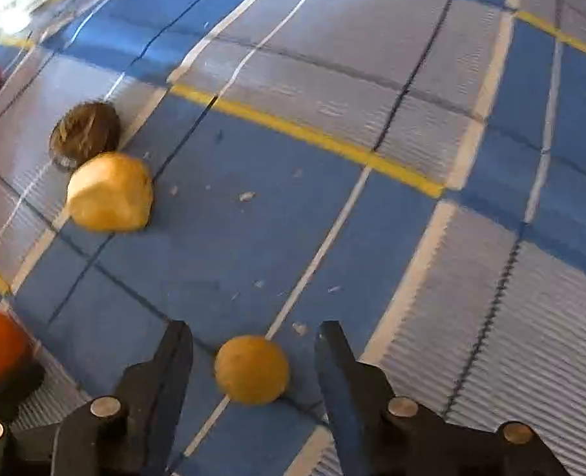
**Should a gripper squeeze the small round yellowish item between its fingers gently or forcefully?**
Gently

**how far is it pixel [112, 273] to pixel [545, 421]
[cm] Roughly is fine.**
20

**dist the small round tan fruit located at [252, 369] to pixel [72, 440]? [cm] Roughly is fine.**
8

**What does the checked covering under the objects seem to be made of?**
Woven fabric

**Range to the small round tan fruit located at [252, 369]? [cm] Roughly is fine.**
13

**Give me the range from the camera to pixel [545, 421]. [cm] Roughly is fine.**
12

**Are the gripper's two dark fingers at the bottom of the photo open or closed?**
Open

